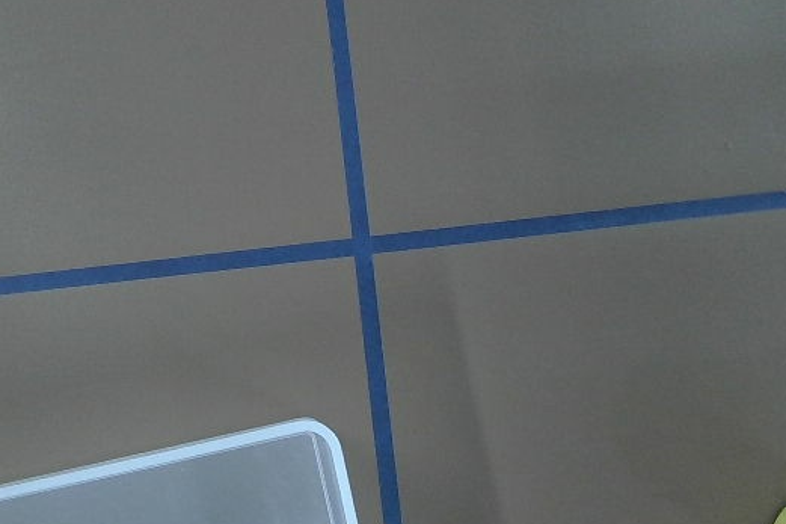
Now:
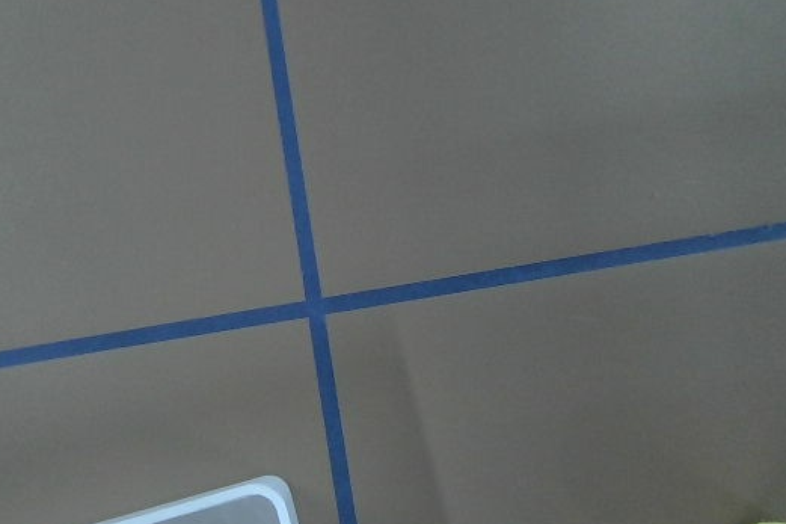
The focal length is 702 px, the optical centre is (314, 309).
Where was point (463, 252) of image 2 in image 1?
[523, 195]
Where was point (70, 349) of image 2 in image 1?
[101, 276]
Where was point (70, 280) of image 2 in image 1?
[103, 202]
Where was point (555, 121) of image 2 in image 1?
[629, 60]
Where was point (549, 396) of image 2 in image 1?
[603, 350]
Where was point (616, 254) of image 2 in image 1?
[683, 205]
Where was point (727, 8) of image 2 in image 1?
out of view
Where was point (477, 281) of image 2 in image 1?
[535, 226]
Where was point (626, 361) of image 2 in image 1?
[686, 318]
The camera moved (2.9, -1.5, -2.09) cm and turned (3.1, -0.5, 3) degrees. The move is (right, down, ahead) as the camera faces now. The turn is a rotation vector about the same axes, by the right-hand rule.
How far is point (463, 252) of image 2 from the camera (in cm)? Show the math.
Match in image 1: (523, 195)
Lens distortion: small
Without the rotation = (523, 195) rotated by (-3.1, 0.5, -3) degrees = (523, 223)
Shift in x = 523 - 463 = 60 px
Pixels from centre = 523 - 314 = 209 px
Depth = (focal length * move right - pixels from centre * move ahead) / shift = (702 * 2.9 - 209 * (-2.09)) / 60 = (2035.8 - (-436.81)) / 60 = 2472.61 / 60 = 41.2 cm
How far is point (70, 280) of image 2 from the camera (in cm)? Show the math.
Match in image 1: (103, 202)
Lens distortion: small
Without the rotation = (103, 202) rotated by (-3.1, 0.5, -3) degrees = (107, 252)
Shift in x = 107 - 70 = 37 px
Pixels from centre = 107 - 314 = -207 px
Depth = (focal length * move right - pixels from centre * move ahead) / shift = (702 * 2.9 - (-207) * (-2.09)) / 37 = (2035.8 - 432.63) / 37 = 1603.17 / 37 = 43.3 cm
